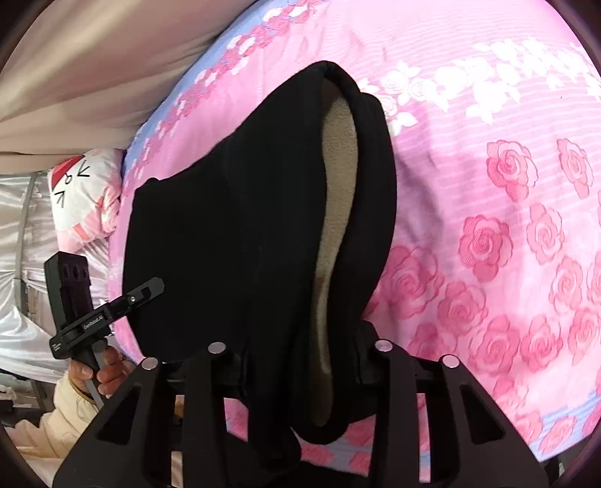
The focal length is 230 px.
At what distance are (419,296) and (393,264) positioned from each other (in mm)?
23

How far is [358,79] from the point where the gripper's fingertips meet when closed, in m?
0.164

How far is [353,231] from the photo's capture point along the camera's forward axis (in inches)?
3.49

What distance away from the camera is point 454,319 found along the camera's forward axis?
96 millimetres

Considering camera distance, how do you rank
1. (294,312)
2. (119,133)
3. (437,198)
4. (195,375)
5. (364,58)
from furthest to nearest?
(119,133), (364,58), (437,198), (294,312), (195,375)

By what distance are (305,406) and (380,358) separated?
0.040 meters

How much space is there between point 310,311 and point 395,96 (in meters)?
0.139

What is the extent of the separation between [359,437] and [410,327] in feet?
0.282

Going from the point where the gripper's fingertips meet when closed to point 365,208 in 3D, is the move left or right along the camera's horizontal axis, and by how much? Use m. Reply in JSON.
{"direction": "right", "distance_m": 0.025}

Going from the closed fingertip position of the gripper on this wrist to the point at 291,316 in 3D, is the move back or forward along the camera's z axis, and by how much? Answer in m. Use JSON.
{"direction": "back", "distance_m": 0.046}

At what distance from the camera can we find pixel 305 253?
0.276 feet

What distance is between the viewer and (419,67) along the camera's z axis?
0.109m

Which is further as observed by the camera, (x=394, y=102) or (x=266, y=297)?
(x=394, y=102)

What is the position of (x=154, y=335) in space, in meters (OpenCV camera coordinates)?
(-0.171, 0.107, 0.221)

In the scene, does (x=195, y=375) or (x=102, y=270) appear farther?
(x=102, y=270)

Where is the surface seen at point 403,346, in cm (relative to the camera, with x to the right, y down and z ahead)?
(5.8, 5.7, 11.1)

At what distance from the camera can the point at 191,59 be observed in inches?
13.56

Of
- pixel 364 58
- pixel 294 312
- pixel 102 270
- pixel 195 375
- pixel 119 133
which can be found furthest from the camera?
pixel 102 270

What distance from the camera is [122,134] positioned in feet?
1.750

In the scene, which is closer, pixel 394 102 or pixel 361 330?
pixel 361 330

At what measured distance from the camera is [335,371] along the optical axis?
0.258 feet

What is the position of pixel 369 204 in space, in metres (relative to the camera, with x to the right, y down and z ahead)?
(0.028, -0.016, 0.090)

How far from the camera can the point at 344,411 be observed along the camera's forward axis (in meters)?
0.078

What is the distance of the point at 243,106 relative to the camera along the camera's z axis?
8.31 inches

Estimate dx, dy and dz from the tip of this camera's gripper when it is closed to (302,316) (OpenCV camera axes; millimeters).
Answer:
(0, -9, -44)

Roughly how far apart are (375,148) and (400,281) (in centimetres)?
7.0

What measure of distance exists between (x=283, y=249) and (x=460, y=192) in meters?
0.095
